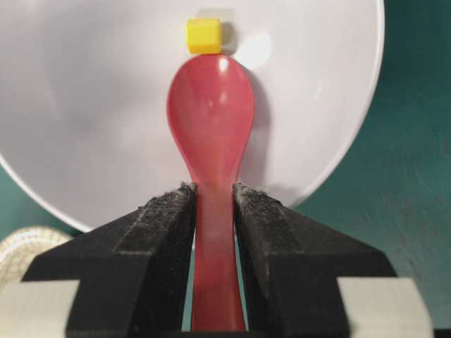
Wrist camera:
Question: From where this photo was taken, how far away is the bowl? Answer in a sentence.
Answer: The bowl lies at roughly 20.3cm from the camera.

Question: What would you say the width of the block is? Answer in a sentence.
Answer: From the image, the width of the block is estimated at 1.4cm.

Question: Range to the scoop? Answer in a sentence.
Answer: The distance from the camera to the scoop comes out to 19.2cm.

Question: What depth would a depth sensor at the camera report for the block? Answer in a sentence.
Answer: The distance between the lens and the block is 19.4cm.

